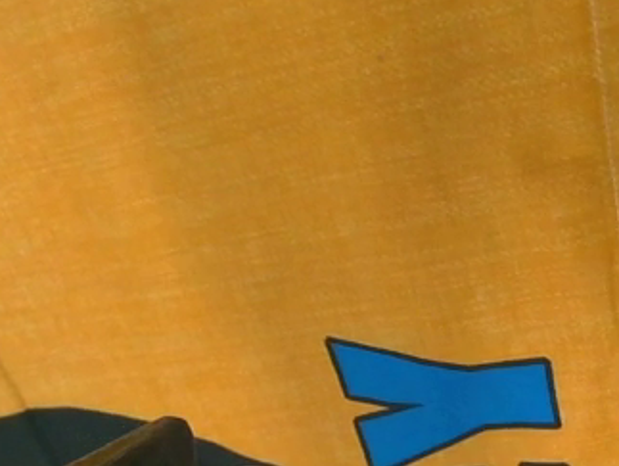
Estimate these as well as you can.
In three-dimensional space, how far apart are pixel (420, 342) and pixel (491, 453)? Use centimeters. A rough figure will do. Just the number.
5

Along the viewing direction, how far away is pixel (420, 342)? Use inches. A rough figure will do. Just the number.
9

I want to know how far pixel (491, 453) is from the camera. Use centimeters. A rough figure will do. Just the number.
25

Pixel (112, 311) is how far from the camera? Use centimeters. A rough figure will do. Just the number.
28

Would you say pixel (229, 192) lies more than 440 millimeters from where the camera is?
no

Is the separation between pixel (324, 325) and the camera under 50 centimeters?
yes

